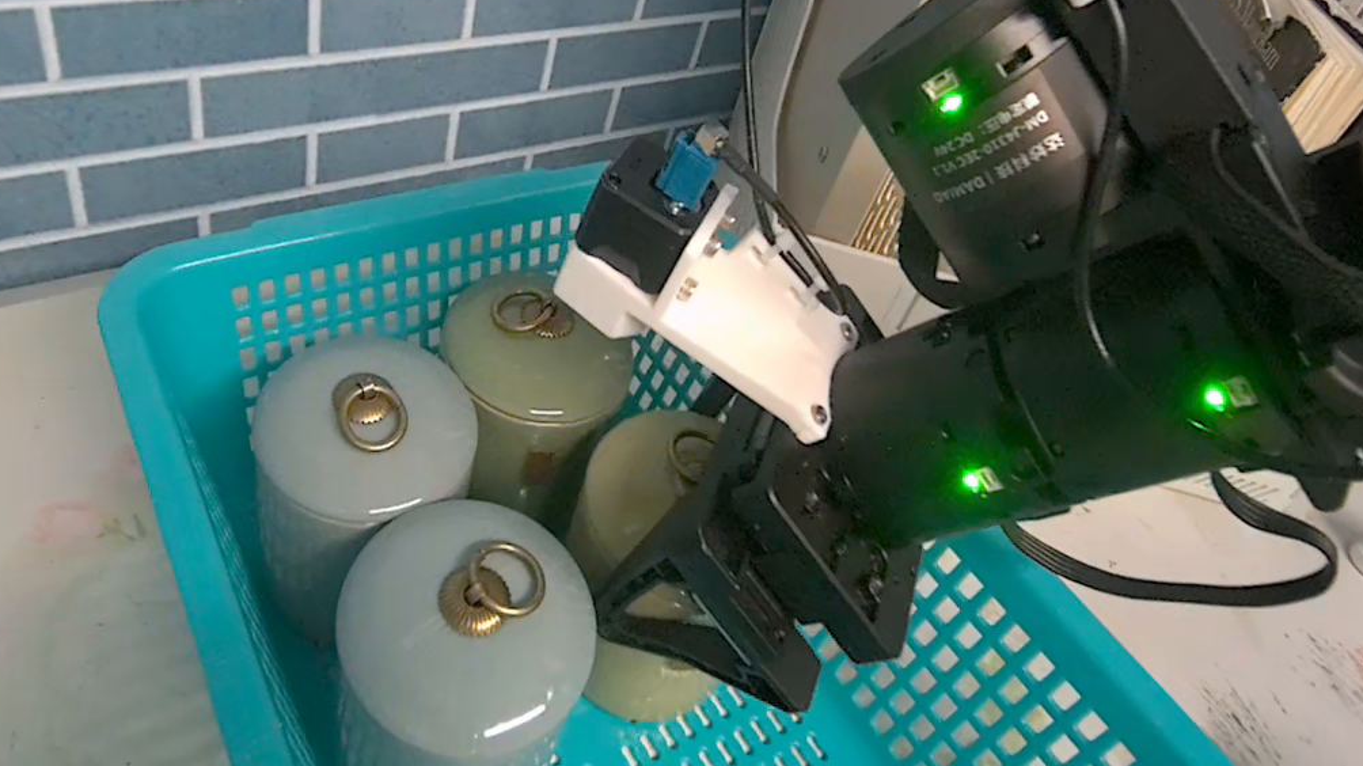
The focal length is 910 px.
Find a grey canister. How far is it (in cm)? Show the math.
Pixel: (466, 626)
Edge pixels: (342, 682), (586, 673)
Size in the image = sqrt((586 - 342)**2 + (682 - 673)**2) = 244 px
Actual size ~ 7.2 cm
Distance = focal length * actual size / size in the image = 910 * 7.2 / 244 = 26.9 cm
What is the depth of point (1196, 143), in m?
0.167
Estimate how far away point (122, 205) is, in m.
0.488
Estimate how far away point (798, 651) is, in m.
0.244
